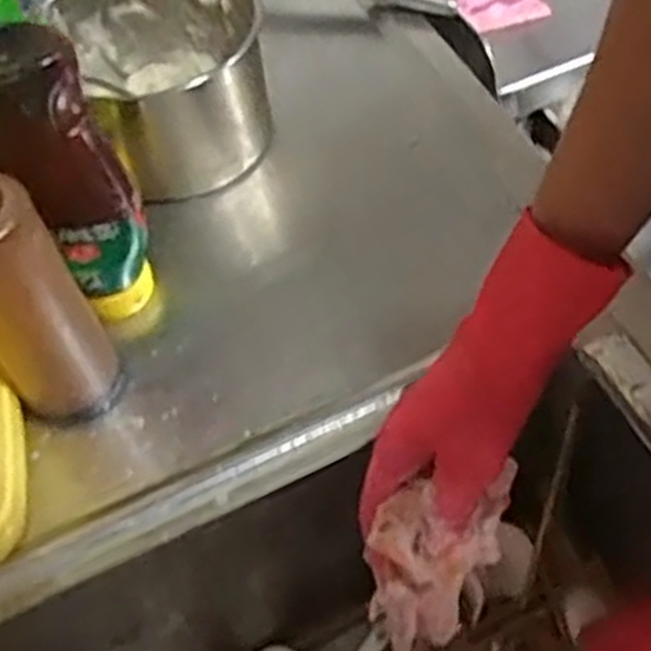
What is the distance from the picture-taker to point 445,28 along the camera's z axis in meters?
0.881

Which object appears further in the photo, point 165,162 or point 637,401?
point 165,162

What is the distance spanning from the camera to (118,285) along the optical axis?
65.9 centimetres

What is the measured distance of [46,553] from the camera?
583 mm

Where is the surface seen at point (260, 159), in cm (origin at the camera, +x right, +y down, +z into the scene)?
(-5.3, -13.8, 76.1)

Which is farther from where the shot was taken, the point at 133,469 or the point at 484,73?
the point at 484,73

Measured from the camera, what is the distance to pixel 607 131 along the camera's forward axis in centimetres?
44.8

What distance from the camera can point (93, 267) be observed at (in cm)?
64.0

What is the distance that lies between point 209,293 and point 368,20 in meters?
0.345

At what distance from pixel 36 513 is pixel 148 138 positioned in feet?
0.881

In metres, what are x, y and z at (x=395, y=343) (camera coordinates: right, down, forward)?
(0.052, 0.013, 0.669)

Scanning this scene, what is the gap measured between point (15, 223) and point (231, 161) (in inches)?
10.29

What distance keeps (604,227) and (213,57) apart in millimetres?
464

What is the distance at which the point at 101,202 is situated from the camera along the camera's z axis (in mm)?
591

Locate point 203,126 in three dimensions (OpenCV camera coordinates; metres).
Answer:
(-0.090, -0.150, 0.693)

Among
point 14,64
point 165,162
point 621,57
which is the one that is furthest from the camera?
point 165,162

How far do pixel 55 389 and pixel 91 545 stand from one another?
10.5 cm

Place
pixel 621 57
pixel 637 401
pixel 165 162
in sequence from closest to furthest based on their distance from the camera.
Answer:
1. pixel 621 57
2. pixel 637 401
3. pixel 165 162

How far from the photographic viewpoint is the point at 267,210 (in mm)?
779

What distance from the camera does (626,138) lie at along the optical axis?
0.449 meters

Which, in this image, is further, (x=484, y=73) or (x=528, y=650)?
(x=484, y=73)

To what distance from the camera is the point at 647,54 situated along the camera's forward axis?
0.429m

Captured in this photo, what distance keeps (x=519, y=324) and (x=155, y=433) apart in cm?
27.0
